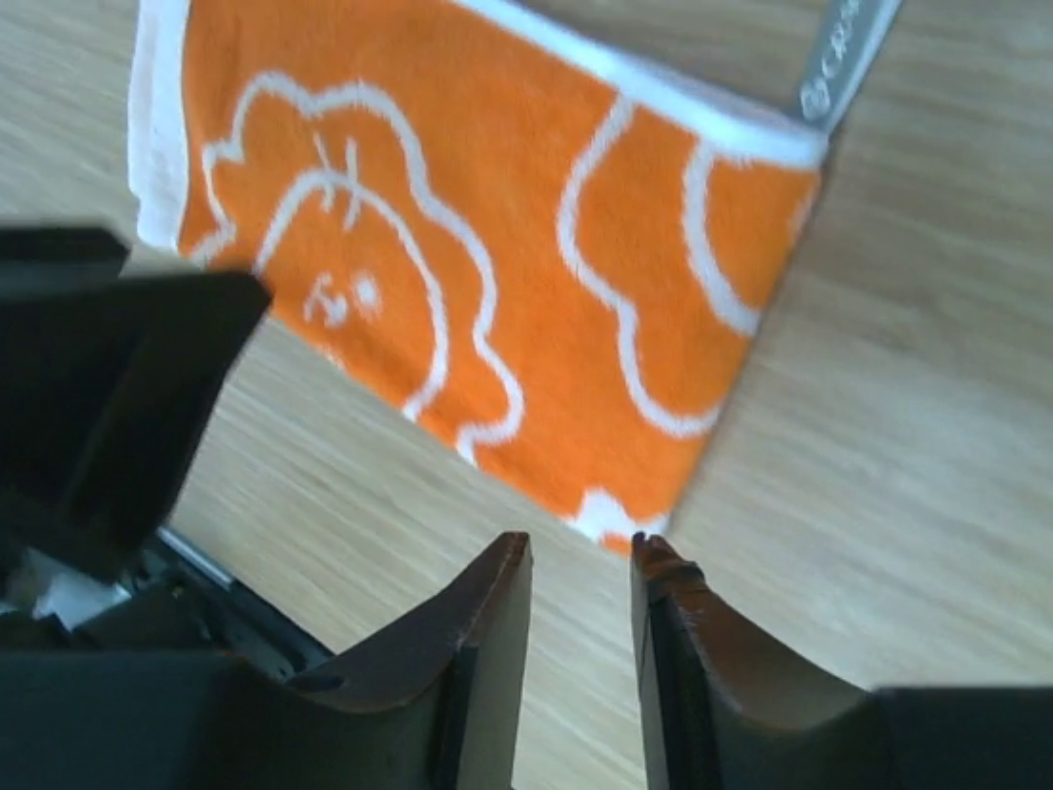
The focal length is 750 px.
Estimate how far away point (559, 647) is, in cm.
29.9
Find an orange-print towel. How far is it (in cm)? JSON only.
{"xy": [533, 229], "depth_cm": 20.5}
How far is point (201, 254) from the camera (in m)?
0.29
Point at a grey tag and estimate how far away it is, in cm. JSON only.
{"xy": [849, 37], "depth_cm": 16.0}
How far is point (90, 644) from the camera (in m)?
0.42
